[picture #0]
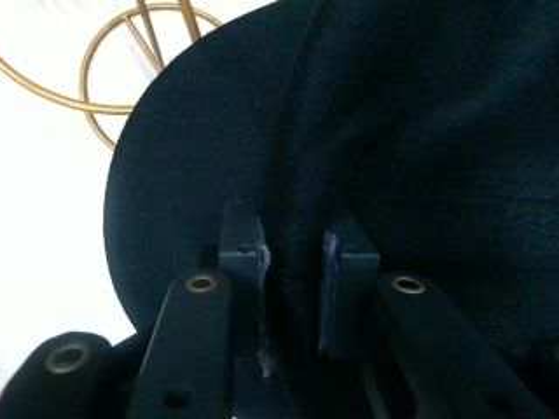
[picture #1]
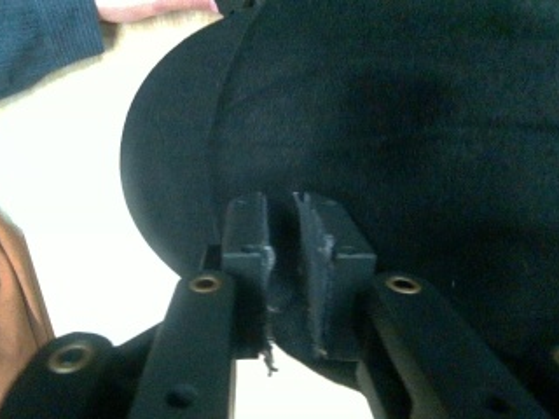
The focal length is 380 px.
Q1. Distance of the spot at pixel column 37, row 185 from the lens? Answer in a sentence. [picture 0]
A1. The spot at pixel column 37, row 185 appears at a camera distance of 323 millimeters.

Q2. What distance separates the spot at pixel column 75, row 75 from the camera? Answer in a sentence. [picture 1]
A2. The spot at pixel column 75, row 75 lies at roughly 336 millimeters from the camera.

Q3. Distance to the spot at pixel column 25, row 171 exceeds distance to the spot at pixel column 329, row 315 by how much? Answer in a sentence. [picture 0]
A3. Taking the spot at pixel column 329, row 315 as the reference, the spot at pixel column 25, row 171 is farther away by 240 millimeters.

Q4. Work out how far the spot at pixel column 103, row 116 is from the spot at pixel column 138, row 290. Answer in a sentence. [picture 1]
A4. Between the spot at pixel column 103, row 116 and the spot at pixel column 138, row 290, the distance is 166 millimeters.

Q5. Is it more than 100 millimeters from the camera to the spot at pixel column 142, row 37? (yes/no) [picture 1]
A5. Yes.

